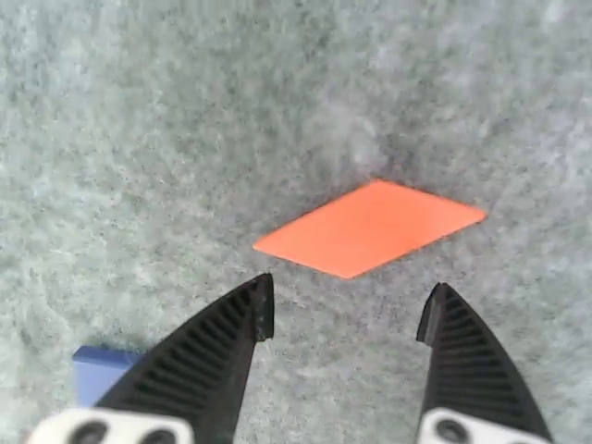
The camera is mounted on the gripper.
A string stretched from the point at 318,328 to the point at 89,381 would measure 9.6 cm.
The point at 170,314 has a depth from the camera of 16.6 cm.
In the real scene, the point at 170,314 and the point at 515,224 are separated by 13.0 cm, point to point.
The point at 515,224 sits 13.4 cm from the camera.
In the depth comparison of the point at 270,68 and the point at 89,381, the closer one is the point at 270,68.
